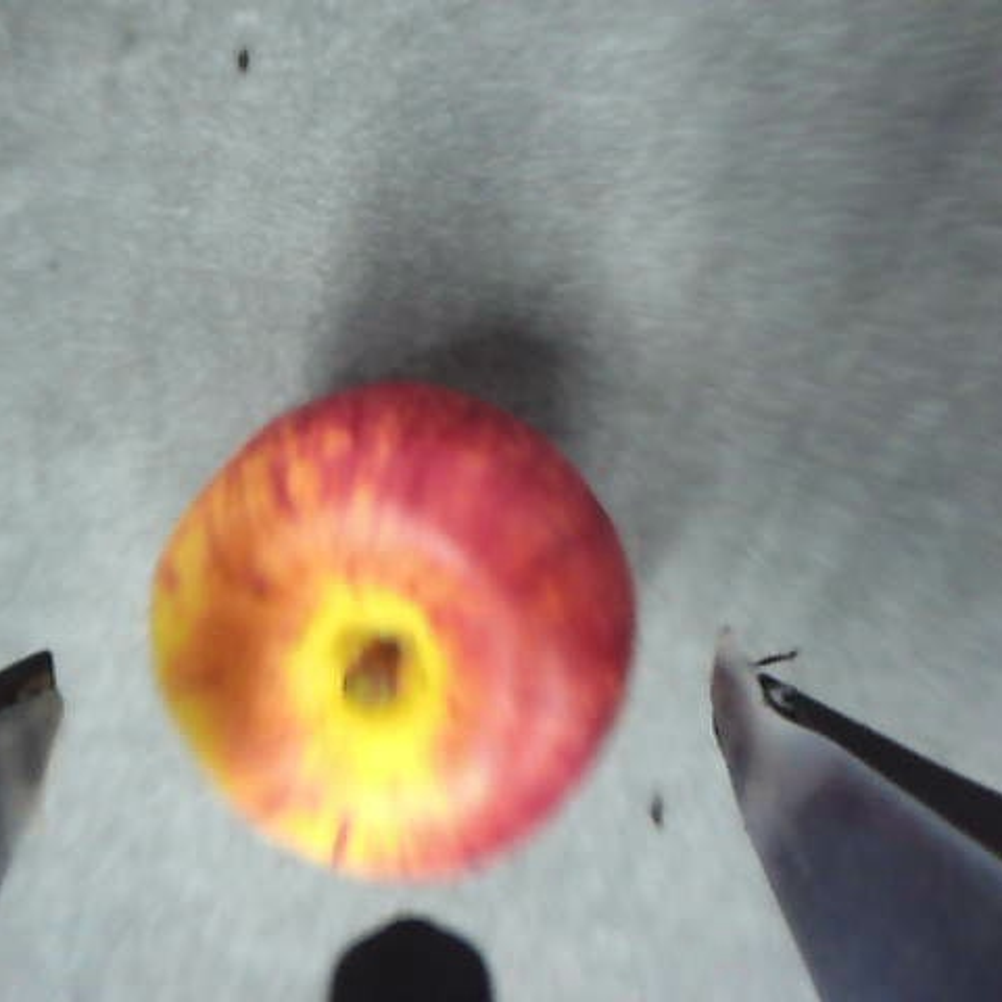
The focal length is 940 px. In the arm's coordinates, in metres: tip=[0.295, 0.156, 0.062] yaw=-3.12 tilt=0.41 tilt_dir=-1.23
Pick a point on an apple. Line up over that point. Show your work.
Apple: pixel (391, 629)
Going straight down, the gripper lands at: (395, 679)
Error right in the picture ≈ 0.000 m
Error up in the picture ≈ 0.008 m
Picture right, in the arm's axes = (cos(yaw), sin(yaw)) = (cos(-3.12), sin(-3.12)) = (-1.000, -0.022)
Picture up, in the arm's axes = (-sin(yaw), cos(yaw)) = (0.022, -1.000)
Move = error right × picture right + error up × picture up = 0.000 × (-1.000, -0.022) + 0.008 × (0.022, -1.000) = (0.000, -0.008) m
Goal = tip + move = (0.295, 0.156) + (0.000, -0.008) = (0.295, 0.148) m
Distance to move = √(0.000² + (-0.008)²) = 0.008 m
Already lined up (within 0.02 m)? 0.008 < 0.02, so yes
